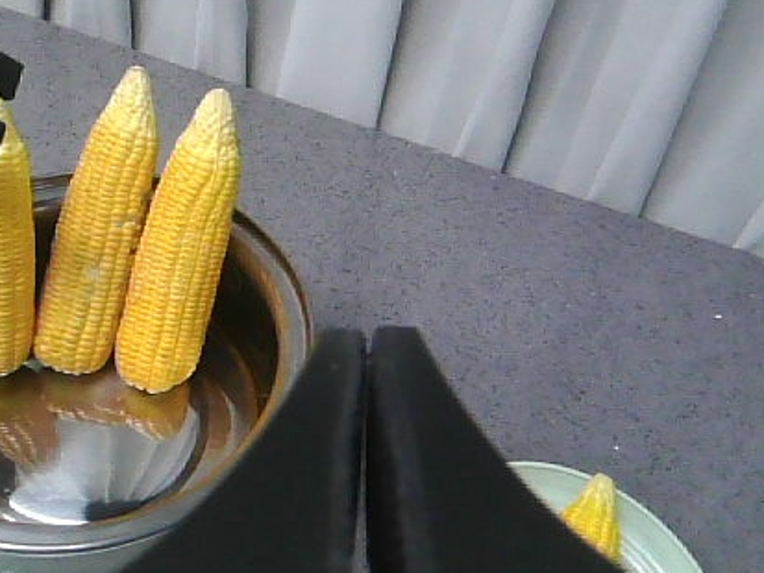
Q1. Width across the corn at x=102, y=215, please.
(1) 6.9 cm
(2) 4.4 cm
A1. 2

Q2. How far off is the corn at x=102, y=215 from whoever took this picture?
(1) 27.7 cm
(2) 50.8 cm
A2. 2

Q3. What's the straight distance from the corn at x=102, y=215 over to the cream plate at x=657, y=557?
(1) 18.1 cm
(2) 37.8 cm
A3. 2

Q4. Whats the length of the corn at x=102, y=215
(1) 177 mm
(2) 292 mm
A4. 1

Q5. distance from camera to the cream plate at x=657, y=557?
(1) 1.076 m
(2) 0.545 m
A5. 2

